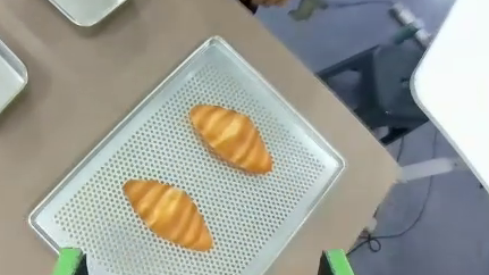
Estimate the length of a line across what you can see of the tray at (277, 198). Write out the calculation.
True size ≈ 31.0 cm
Edges: (119, 125), (266, 270)
Apparent size = √((266 − 119)² + (270 − 125)²) = 206 px
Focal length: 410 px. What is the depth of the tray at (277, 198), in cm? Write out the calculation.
Distance from the camera = focal length × true size / apparent size = 410 × 31.0 / 206 = 61.7 cm
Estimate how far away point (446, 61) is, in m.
0.764
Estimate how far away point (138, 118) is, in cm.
60.3
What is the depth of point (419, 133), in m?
1.745
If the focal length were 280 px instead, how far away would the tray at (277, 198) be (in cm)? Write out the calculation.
Distance from the camera = focal length × true size / apparent size = 280 × 31.0 / 206 = 42.1 cm
